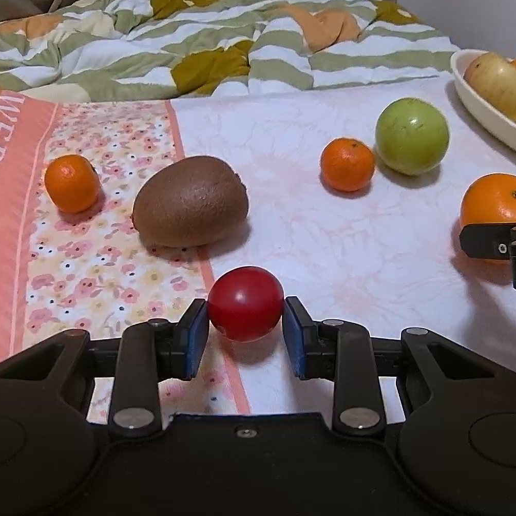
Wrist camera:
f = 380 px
Operator: Of the two upright gridlines in a rule-of-thirds overlay, which one, right or left, is more distant from the bowl at pixel (496, 123)?
[A] right
[B] left
Robot: B
Operator: A vertical line starts at the photo's centre and slides sideways. To cross the bowl at pixel (496, 123) before reaching a side edge, which way should it slide, left or right?
[A] right
[B] left
Robot: A
